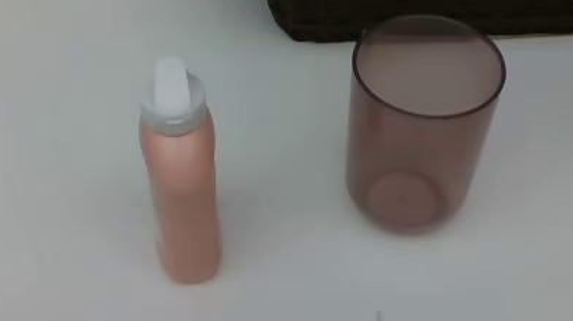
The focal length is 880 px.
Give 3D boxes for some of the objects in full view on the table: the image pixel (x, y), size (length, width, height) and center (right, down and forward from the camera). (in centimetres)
pink bottle: [177, 127], [4.1, 3.1, 11.5], [-4.8, 1.2, 40.7] cm
translucent brown cup: [426, 90], [6.7, 6.5, 10.0], [6.4, -1.2, 43.9] cm

